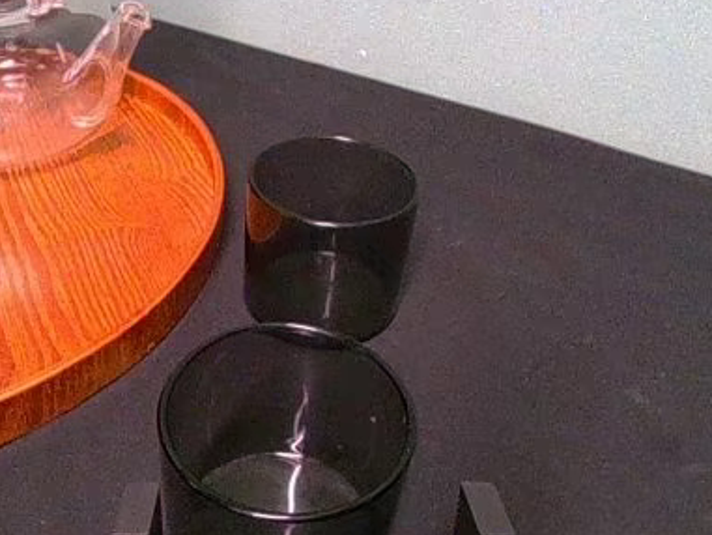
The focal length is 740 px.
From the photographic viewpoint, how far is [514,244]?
362mm

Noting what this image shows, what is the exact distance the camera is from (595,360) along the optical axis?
0.991 ft

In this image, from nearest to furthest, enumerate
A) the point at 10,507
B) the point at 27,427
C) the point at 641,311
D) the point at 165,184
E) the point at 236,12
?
1. the point at 10,507
2. the point at 27,427
3. the point at 641,311
4. the point at 165,184
5. the point at 236,12

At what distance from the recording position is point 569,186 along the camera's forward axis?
413 mm

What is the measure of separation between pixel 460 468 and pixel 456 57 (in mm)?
307

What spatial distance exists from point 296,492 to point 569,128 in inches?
12.84

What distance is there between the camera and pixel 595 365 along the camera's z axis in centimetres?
29.9

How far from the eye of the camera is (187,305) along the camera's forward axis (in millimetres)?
296

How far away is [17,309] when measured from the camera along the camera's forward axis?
281 mm

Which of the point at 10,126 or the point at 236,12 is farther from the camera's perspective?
the point at 236,12

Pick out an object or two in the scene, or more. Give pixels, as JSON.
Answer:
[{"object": "dark glass", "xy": [286, 468]}]

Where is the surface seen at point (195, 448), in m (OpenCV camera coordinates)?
(-0.049, 0.055, 0.218)

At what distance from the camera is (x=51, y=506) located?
0.22 meters

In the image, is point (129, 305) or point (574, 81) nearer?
point (129, 305)

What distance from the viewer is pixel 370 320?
11.50 inches

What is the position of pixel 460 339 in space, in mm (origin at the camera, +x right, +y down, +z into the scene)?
(42, 29, 302)

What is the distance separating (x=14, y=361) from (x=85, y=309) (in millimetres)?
36

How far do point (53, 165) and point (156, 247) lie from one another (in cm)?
9.2
